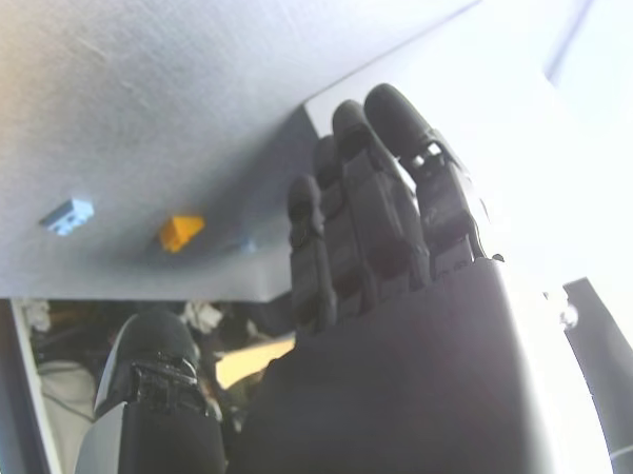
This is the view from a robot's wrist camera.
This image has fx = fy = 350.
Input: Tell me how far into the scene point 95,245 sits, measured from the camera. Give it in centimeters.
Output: about 32.9 cm
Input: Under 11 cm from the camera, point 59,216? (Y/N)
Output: N
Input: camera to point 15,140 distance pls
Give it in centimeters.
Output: about 19.6 cm
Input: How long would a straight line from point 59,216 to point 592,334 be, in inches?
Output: about 26.5 in
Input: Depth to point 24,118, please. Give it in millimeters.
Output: about 187 mm
